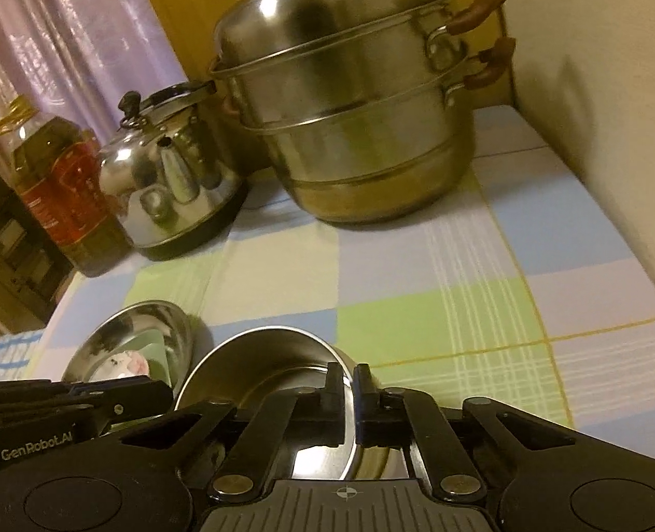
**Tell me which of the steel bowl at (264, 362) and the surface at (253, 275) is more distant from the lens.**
the surface at (253, 275)

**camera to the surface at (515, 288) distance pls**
31.0 centimetres

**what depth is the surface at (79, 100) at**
134.5 centimetres

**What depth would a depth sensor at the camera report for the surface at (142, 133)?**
46.6 centimetres

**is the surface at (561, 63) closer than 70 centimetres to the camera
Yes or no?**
yes

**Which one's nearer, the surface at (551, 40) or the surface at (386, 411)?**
the surface at (386, 411)

